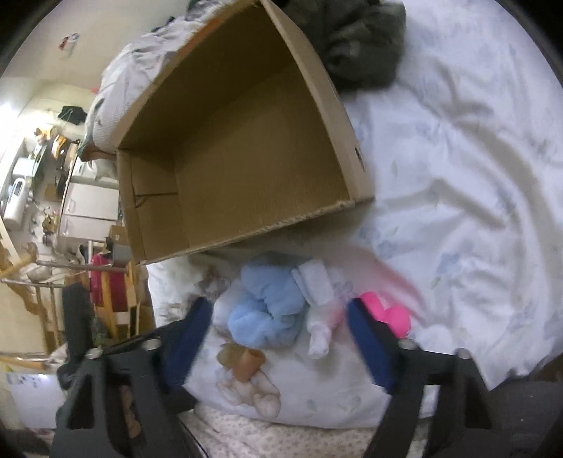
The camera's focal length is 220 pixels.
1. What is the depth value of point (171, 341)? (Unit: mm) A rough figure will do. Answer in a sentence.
The depth is 82 millimetres.
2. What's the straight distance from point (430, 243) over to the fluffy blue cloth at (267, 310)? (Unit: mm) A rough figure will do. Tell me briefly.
Close to 152 millimetres.
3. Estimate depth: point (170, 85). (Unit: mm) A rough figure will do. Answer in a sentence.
It's about 164 millimetres away.
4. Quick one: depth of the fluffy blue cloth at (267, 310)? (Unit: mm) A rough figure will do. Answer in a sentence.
I'd estimate 193 millimetres.
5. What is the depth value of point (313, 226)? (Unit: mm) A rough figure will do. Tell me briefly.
Looks like 199 millimetres.
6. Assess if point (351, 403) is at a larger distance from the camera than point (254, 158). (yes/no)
No
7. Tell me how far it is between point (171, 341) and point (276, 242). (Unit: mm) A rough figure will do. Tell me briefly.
153 millimetres
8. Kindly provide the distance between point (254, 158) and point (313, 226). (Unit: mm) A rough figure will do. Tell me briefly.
About 106 millimetres apart.
